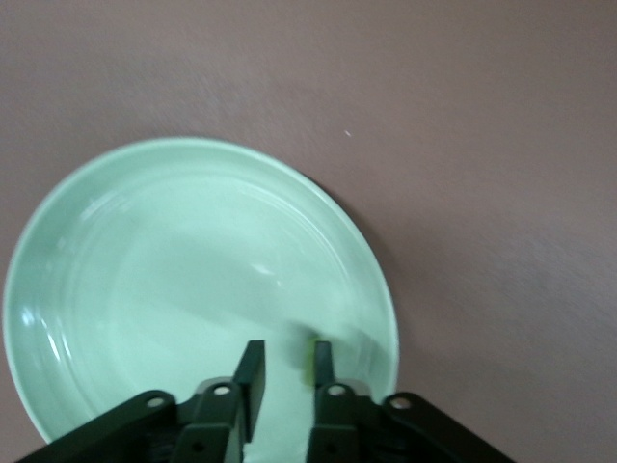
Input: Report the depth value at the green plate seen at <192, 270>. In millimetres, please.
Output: approximately 200mm
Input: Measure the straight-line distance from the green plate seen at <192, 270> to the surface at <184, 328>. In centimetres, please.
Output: approximately 3cm
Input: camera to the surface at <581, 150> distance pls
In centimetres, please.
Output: approximately 18cm
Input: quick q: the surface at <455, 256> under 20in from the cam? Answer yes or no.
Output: yes
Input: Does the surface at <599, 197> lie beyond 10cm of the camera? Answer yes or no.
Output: yes
